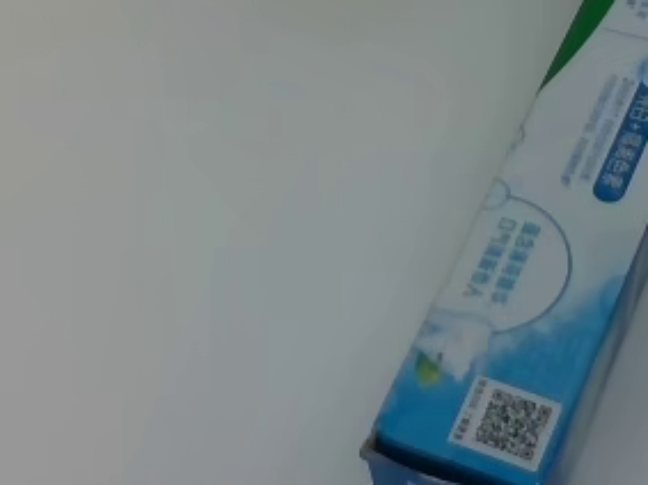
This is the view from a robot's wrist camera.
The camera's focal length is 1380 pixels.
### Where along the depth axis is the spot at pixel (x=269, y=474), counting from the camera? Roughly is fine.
0.38 m.

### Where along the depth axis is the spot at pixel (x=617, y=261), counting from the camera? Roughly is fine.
0.33 m.

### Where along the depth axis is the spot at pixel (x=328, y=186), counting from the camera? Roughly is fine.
0.43 m.

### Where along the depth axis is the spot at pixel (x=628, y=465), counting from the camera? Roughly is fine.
0.37 m.

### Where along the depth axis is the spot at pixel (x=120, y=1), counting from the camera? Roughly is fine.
0.48 m.

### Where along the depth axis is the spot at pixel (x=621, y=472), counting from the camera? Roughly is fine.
0.37 m.

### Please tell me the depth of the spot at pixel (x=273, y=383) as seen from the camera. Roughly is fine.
0.39 m.

